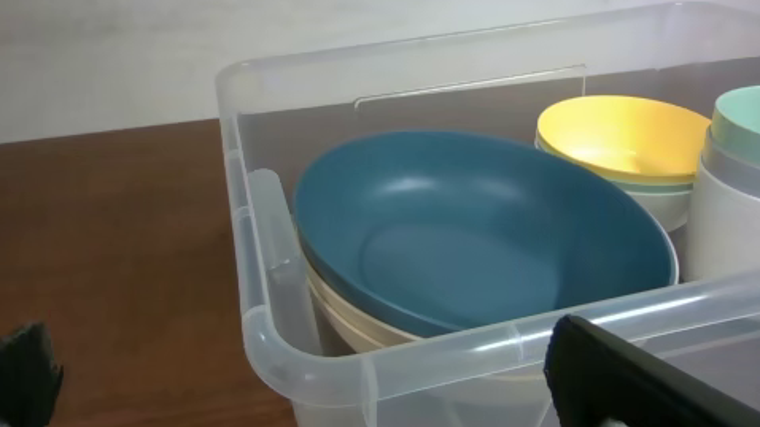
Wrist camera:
Measured from the camera, the yellow bowl at <632, 137> is 406 millimeters away.
The blue bowl at <466, 234> sits 274 millimeters from the gripper's fingertips.
Compared with the jaws, the yellow bowl at <632, 137> is off to the right.
